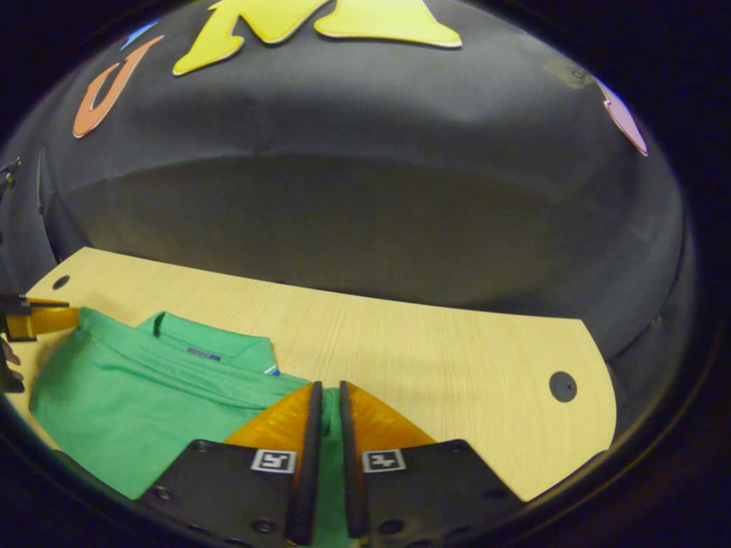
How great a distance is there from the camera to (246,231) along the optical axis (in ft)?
0.882

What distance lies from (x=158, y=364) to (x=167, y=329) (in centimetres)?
6.0

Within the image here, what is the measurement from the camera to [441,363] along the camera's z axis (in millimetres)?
231

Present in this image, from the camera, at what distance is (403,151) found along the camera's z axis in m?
0.201

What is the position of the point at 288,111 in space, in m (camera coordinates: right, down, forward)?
(-0.066, -0.180, 0.177)

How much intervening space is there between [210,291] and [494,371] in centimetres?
36.8

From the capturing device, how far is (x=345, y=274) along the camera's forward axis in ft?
0.993

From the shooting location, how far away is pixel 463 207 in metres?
0.232

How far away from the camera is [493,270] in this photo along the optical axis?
0.279m

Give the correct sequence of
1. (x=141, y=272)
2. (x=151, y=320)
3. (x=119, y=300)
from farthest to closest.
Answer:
(x=141, y=272), (x=119, y=300), (x=151, y=320)

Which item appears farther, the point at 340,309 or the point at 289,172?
the point at 340,309

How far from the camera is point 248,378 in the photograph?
0.573ft

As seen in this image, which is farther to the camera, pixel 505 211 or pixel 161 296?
pixel 161 296

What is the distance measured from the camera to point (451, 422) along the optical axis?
0.170 meters

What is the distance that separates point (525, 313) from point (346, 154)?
35.7 cm

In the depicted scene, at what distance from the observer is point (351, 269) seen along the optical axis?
29.7 cm

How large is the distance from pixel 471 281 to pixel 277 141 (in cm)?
28.7

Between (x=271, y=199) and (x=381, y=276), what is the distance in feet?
0.540

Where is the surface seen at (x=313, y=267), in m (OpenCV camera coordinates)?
(-0.064, -0.009, 0.299)

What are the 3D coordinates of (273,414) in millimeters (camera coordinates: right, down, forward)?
(-39, 73, 88)

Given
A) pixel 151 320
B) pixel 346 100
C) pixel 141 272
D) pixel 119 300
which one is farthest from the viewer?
pixel 141 272

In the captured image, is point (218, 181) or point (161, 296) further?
point (161, 296)

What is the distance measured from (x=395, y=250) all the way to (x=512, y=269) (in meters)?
0.159
